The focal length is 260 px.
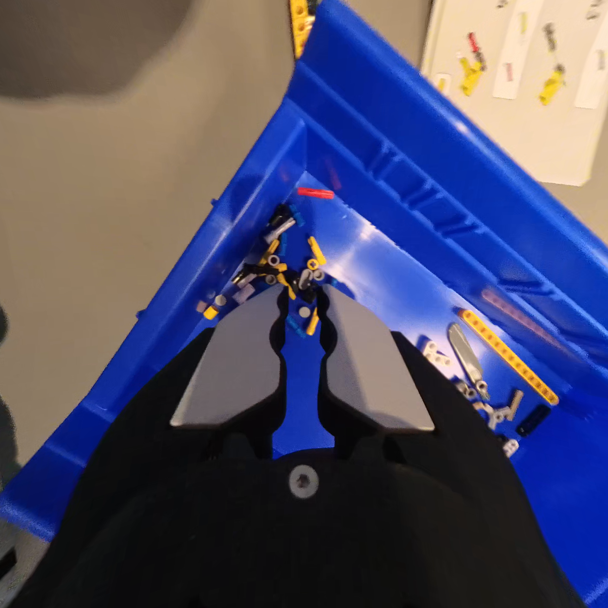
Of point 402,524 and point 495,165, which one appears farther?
point 495,165

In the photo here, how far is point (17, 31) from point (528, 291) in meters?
0.34

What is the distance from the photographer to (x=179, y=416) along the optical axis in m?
0.07

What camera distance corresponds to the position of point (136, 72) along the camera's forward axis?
6.50 inches

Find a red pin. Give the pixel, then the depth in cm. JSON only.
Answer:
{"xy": [315, 193], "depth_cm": 17.2}

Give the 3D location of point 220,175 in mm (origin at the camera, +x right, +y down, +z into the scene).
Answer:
(-57, -89, 176)

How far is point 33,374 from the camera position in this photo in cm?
19.7

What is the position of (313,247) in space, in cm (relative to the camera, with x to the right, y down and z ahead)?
(0.7, -3.9, 17.8)

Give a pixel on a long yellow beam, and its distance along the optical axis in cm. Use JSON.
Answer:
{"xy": [506, 355], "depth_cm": 18.9}

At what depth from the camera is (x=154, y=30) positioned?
162 mm

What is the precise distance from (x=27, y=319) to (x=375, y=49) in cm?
26.9

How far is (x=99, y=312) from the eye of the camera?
19.0cm

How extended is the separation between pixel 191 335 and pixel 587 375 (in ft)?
0.89

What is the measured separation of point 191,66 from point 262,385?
0.21 meters

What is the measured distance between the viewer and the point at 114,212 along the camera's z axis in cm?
17.9

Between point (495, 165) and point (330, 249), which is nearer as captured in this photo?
point (495, 165)

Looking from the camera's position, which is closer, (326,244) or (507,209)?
(507,209)

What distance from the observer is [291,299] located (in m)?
0.19

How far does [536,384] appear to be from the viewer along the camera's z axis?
0.641 feet

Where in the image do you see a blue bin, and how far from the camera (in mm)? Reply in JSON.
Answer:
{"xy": [378, 158], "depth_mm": 111}
